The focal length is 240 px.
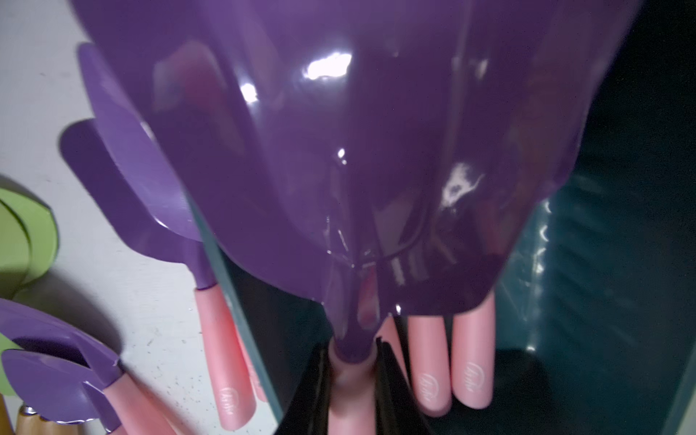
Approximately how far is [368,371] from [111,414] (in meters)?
0.303

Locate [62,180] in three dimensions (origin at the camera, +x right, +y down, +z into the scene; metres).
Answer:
(-0.188, -0.021, 0.160)

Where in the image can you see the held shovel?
(339,150)

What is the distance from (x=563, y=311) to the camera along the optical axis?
137mm

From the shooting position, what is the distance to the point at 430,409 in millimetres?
153

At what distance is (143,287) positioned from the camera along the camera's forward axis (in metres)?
0.184

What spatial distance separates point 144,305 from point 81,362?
8.8 centimetres

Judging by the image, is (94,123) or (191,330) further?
(191,330)

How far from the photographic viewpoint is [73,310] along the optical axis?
0.655 feet

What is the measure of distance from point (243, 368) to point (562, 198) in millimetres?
213

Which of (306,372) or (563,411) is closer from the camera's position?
(306,372)

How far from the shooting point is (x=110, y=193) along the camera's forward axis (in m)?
0.125

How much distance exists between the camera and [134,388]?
21.8 cm

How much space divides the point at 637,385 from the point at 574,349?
2.9cm

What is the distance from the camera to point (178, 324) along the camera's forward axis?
0.193 m

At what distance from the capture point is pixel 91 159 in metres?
0.118

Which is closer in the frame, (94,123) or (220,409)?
(94,123)

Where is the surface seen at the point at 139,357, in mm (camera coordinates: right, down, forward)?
(-182, 116, 213)
